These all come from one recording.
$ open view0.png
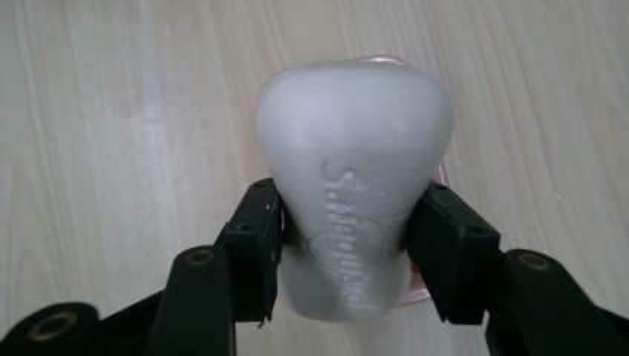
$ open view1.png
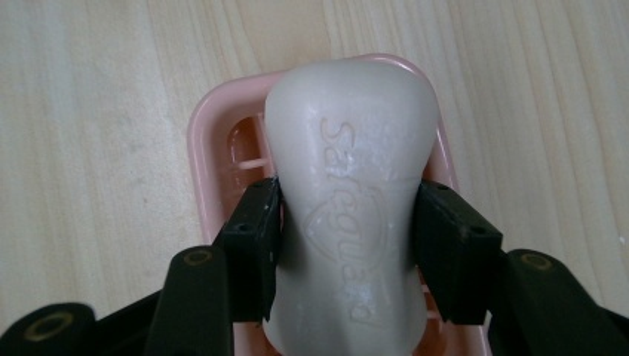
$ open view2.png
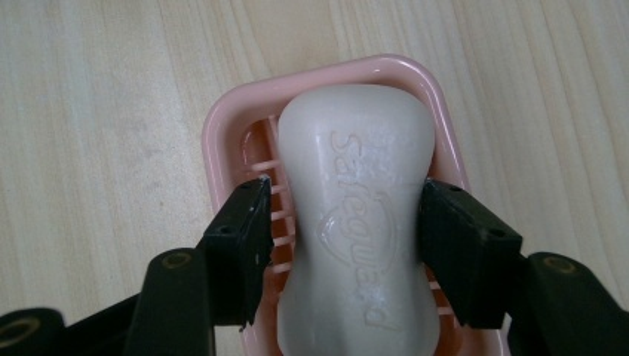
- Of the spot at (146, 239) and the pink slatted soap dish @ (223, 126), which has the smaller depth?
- The pink slatted soap dish @ (223, 126).
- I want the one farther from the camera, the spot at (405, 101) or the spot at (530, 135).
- The spot at (530, 135).
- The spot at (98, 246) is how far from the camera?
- ~13.8 centimeters.
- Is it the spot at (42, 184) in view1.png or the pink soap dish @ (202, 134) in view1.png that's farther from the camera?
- The spot at (42, 184) in view1.png.
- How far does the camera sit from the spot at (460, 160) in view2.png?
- ~11.2 centimeters.
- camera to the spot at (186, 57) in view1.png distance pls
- ~13.9 centimeters.
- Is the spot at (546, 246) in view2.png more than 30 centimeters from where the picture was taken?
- No.
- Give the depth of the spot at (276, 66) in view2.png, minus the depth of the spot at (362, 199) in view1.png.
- 6.9 centimeters.
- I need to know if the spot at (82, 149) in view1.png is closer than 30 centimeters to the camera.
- Yes.
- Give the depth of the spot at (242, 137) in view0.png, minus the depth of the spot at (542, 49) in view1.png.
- 4.2 centimeters.
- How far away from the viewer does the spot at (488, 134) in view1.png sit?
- ~14.2 centimeters.
